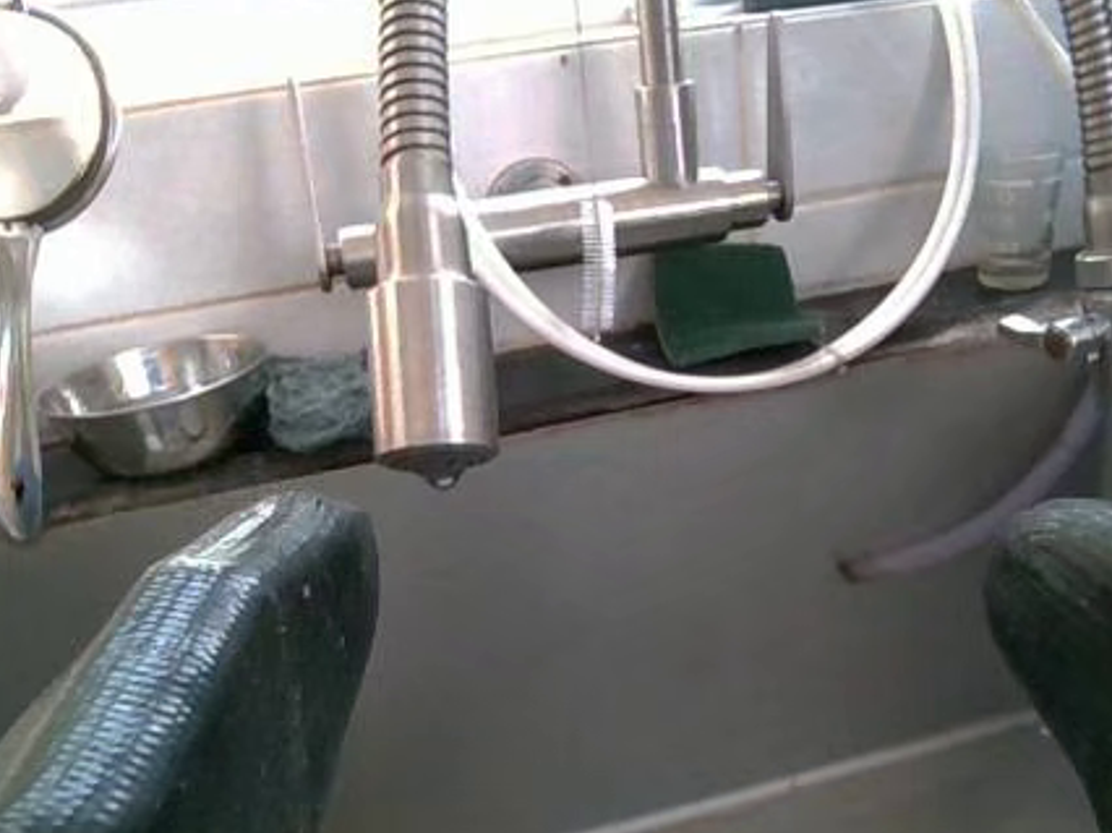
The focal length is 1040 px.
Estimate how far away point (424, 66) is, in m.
0.203
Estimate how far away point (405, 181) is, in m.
0.196
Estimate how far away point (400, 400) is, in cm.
18.5
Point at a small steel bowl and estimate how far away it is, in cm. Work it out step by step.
Pixel: (155, 411)
Endpoints: (62, 428), (262, 389)
Apparent size = √((262 - 62)² + (428 - 389)²) = 204 px
True size ≈ 7.0 cm
Depth = focal length × true size / apparent size = 1040 × 7.0 / 204 = 35.7 cm
